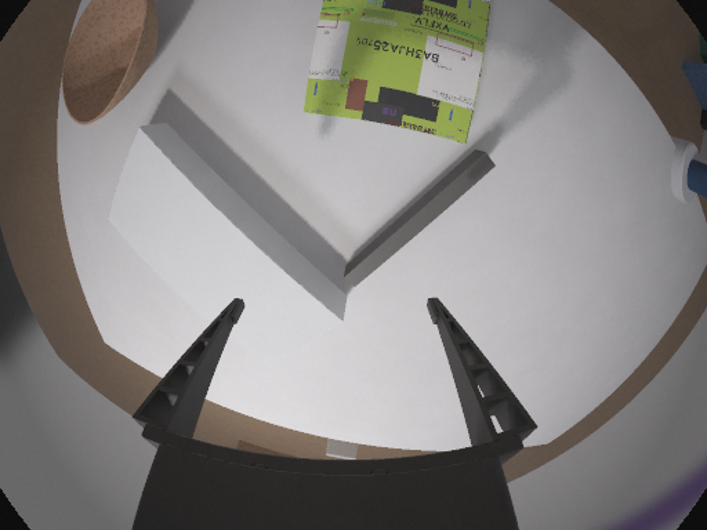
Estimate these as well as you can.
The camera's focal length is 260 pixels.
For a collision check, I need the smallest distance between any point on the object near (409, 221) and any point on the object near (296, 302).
23 millimetres

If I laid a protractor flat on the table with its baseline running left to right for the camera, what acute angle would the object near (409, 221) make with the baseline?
47°

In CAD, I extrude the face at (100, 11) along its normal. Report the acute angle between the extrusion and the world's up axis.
61°

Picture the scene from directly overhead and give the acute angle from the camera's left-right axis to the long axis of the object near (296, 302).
47°

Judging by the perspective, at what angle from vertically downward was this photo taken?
30°

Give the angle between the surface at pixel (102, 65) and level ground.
48°

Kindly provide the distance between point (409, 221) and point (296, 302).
116 millimetres

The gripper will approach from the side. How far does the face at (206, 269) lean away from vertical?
90°

